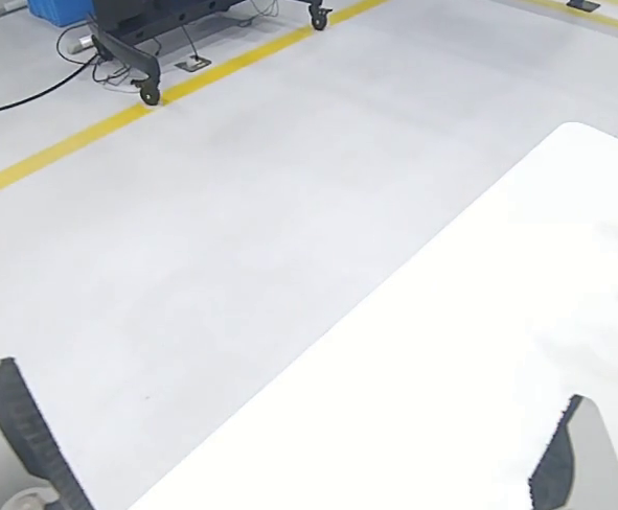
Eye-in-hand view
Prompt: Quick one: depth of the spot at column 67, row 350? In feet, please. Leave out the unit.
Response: 3.9

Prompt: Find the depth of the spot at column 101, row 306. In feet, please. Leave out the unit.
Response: 4.3

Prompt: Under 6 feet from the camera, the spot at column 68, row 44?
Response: no

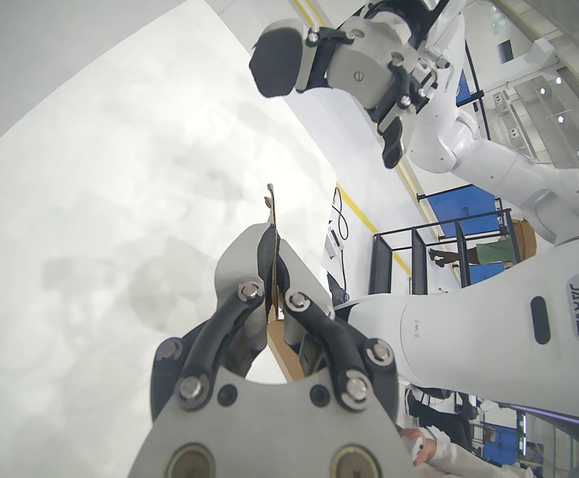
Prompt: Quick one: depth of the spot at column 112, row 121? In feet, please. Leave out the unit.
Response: 0.9

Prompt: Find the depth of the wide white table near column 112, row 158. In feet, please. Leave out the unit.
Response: 0.9

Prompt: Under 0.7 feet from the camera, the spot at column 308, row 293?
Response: yes

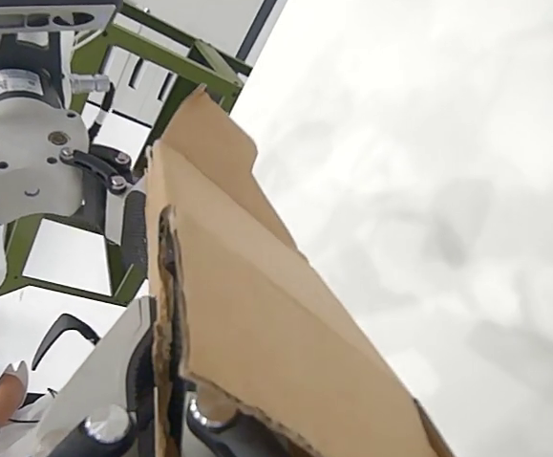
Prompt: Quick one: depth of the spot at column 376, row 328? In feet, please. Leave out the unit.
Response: 1.2

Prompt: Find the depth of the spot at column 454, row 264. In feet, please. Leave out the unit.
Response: 1.1

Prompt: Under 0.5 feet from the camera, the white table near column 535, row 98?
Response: no

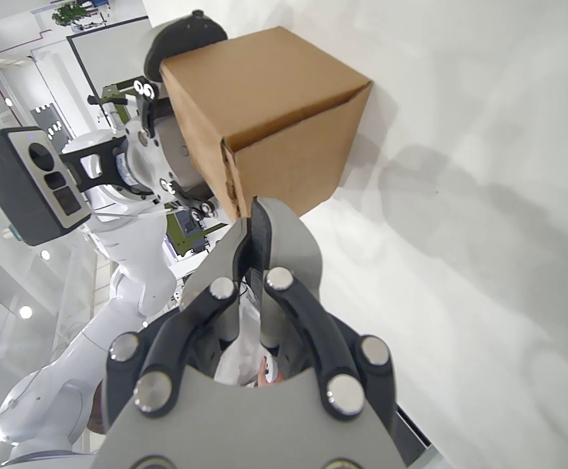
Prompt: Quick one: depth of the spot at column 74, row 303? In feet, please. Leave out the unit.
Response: 16.5

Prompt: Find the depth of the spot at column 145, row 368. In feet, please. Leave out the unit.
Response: 0.2

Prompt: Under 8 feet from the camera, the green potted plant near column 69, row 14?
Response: no

